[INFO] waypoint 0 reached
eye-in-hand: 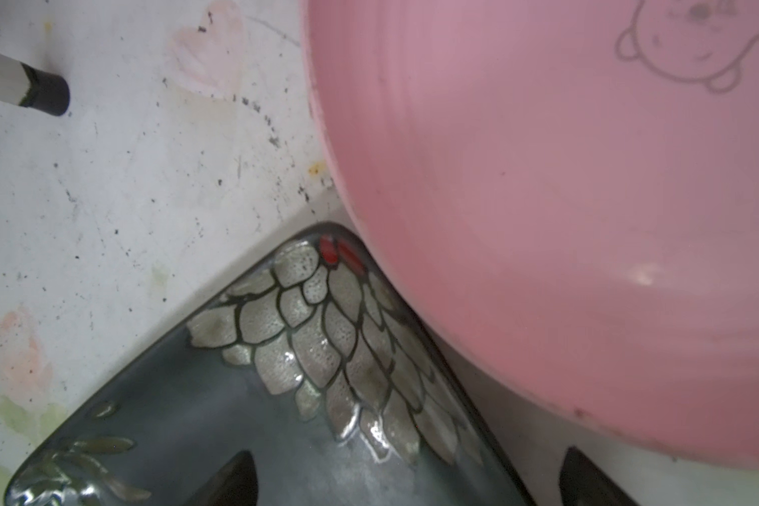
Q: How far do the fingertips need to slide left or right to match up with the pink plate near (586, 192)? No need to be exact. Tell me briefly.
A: Maybe 51 mm right.
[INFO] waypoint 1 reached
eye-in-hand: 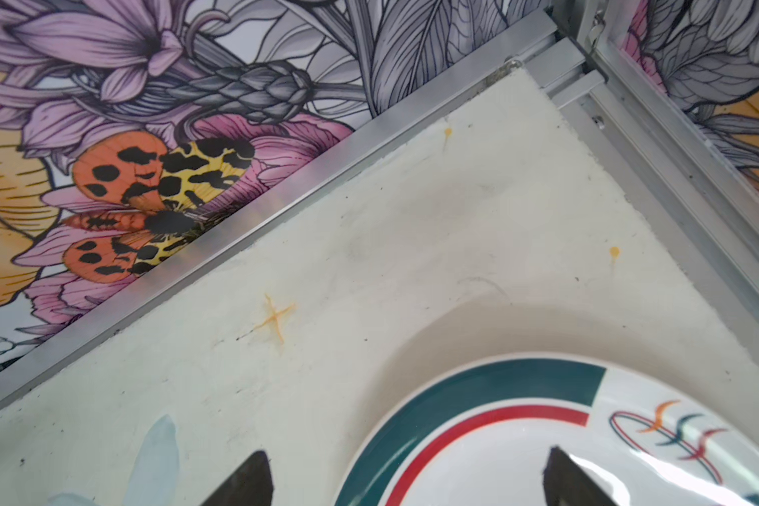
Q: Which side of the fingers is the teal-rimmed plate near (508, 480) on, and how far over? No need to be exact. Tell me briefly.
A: 46 mm right.
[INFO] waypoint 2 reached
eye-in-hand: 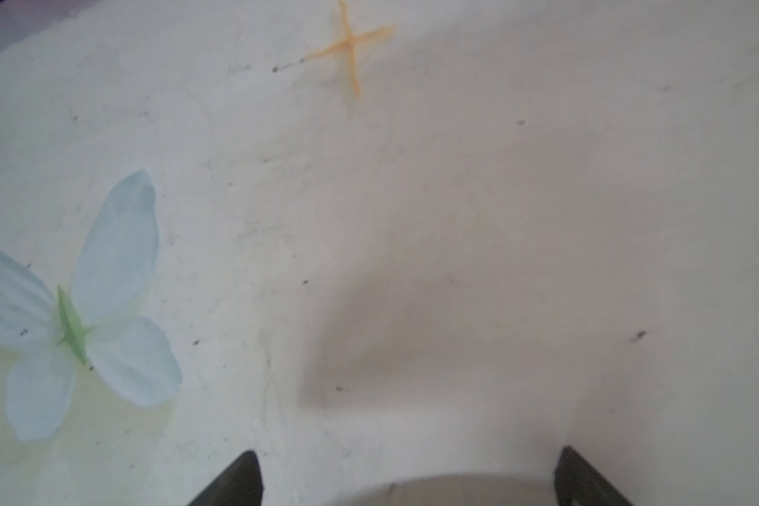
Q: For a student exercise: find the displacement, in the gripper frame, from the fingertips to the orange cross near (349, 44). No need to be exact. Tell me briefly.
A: 21 mm left, 101 mm up and 70 mm forward.
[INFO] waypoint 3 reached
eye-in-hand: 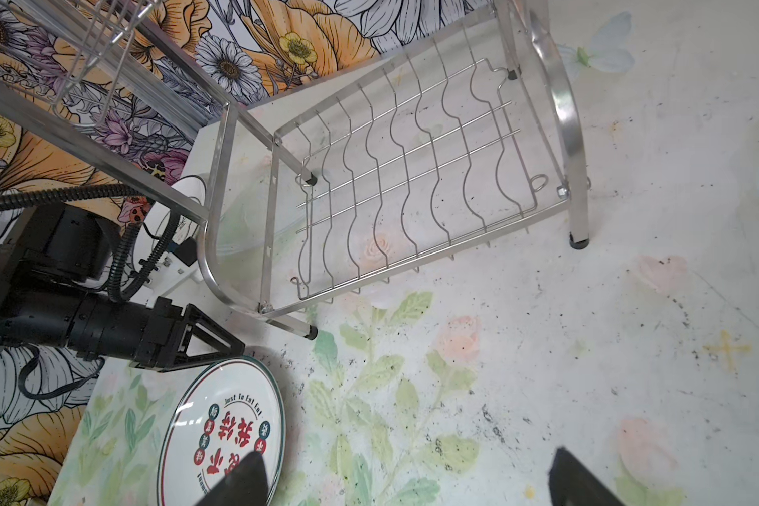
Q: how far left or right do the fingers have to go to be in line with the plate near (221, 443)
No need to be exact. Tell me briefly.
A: Looks like 226 mm left.
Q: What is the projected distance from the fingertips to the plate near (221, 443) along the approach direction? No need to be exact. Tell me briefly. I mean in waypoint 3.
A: 212 mm.
